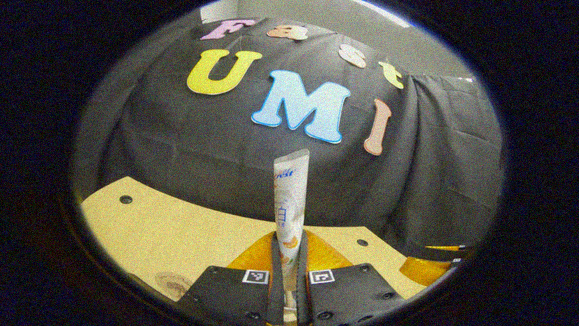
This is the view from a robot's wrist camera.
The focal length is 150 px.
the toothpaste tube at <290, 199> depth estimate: 10.6 centimetres
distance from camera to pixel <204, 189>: 58.9 centimetres
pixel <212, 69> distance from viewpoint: 52.2 centimetres
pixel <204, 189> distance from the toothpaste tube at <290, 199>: 63.7 centimetres
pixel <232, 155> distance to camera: 61.1 centimetres
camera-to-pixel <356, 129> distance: 67.6 centimetres
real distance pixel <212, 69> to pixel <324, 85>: 60.9 centimetres
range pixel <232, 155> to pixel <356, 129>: 63.2 centimetres
